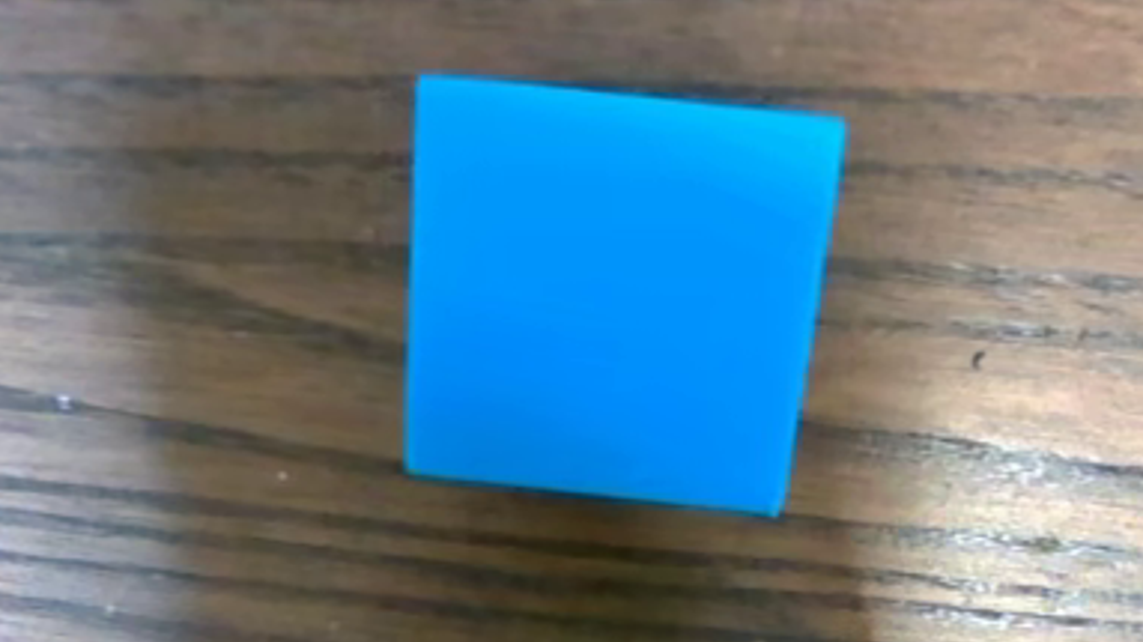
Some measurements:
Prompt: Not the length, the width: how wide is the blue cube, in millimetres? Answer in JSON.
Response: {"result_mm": 25}

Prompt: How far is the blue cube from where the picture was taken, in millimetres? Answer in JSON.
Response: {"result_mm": 59}

